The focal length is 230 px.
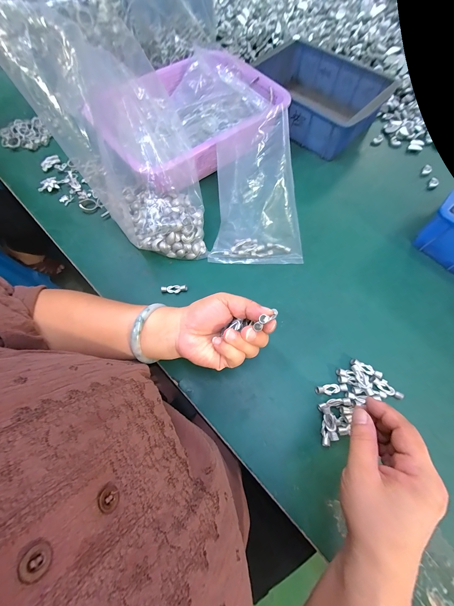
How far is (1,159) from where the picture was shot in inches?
17.89

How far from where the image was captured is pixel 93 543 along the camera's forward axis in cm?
12.4

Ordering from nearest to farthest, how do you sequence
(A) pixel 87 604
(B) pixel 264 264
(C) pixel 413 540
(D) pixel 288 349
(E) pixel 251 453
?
(A) pixel 87 604 → (C) pixel 413 540 → (E) pixel 251 453 → (D) pixel 288 349 → (B) pixel 264 264

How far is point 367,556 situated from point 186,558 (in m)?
0.13

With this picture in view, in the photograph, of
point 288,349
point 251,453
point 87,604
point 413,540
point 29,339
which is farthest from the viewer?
point 288,349

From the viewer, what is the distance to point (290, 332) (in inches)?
12.76

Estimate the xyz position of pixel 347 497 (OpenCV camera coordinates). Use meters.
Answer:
(0.096, 0.154, 0.184)

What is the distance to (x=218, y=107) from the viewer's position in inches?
16.42

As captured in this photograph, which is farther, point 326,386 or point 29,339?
point 326,386

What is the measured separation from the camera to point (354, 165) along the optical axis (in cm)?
45.2

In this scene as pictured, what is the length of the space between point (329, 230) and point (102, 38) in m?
0.54

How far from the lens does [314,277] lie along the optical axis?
13.94 inches

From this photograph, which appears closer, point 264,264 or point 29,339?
point 29,339

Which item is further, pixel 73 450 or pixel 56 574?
pixel 73 450

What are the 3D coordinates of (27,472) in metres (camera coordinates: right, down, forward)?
(-0.107, 0.090, 0.124)

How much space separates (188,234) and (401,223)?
35.6 cm

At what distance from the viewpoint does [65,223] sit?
15.31 inches

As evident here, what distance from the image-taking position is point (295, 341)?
12.60 inches

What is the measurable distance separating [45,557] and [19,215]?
2.814 ft

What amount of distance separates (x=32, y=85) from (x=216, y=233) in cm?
24.3

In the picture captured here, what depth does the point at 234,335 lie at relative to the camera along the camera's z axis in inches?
8.98

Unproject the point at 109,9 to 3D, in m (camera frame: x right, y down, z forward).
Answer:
(-0.210, -0.523, 0.413)

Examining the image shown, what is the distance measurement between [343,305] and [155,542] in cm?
32.6
